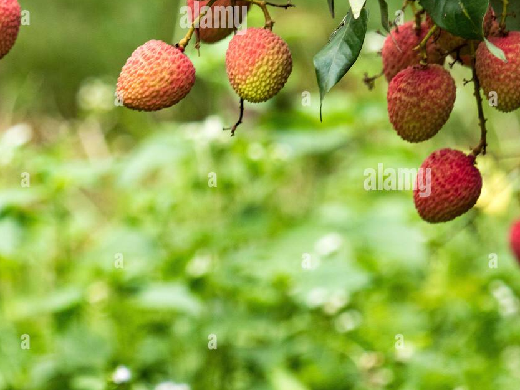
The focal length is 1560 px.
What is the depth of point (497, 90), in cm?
71.0
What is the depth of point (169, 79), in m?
0.702
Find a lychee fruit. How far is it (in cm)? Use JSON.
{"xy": [510, 71], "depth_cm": 70.8}
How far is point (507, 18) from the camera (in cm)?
75.6
